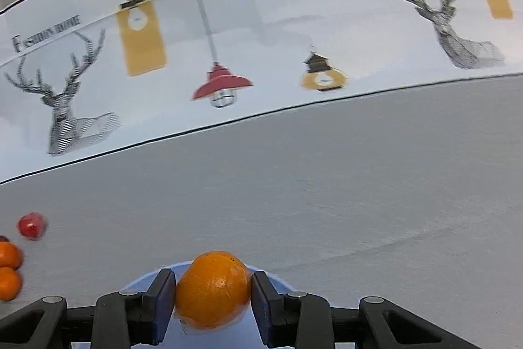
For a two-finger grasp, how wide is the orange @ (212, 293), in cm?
2.9 cm
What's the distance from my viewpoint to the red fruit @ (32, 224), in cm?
36.5 cm
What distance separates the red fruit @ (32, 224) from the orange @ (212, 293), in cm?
31.2 cm
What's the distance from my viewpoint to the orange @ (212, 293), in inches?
5.3 in
